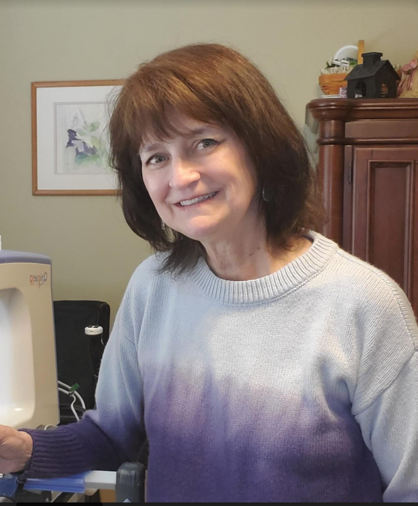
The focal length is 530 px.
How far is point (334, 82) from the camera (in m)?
1.841
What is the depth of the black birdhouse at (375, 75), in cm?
166.1
